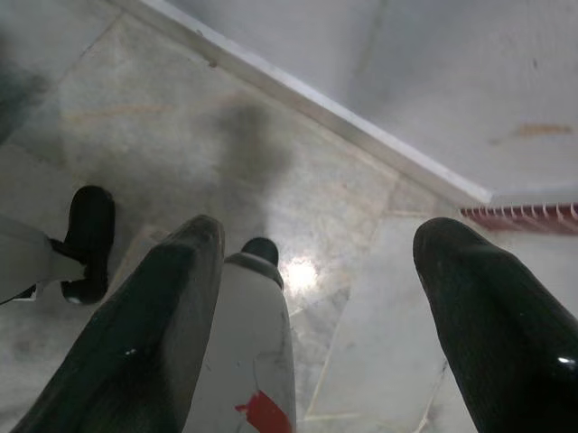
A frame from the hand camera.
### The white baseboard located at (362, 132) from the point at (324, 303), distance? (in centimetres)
28.2 centimetres

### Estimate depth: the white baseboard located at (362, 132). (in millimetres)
560 millimetres

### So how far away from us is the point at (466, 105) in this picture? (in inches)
13.8 inches

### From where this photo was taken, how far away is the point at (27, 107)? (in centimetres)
59.1 centimetres

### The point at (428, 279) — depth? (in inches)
3.6 inches

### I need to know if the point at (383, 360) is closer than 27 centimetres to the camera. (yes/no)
no

